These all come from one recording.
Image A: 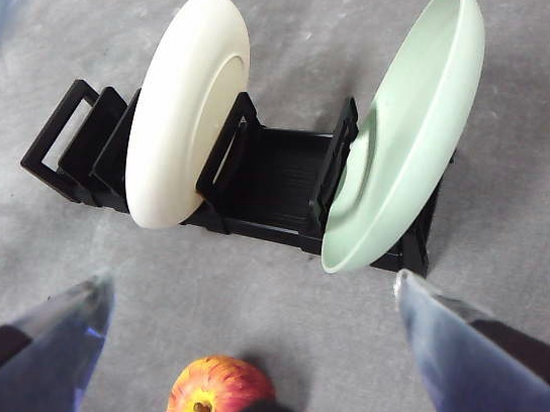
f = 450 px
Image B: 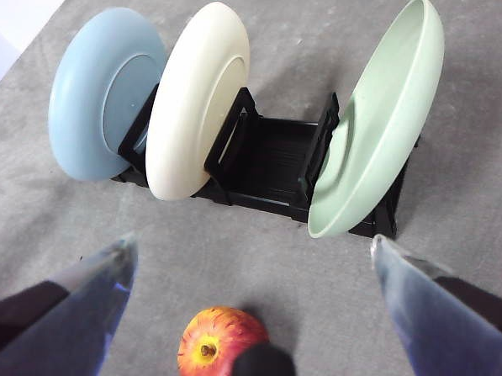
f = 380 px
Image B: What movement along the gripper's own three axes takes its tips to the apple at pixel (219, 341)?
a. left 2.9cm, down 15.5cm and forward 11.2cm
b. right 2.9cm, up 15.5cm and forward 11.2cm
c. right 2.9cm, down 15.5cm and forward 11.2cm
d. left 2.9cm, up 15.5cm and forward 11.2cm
a
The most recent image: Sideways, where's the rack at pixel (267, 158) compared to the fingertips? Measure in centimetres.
right 1.3cm
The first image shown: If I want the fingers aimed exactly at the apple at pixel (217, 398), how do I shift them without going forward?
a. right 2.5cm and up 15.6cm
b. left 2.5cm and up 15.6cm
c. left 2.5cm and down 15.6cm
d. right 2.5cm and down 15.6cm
c
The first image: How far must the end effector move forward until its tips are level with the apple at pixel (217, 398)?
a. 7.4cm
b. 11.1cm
b
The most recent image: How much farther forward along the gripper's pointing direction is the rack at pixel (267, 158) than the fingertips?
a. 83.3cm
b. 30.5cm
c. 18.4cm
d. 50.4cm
b
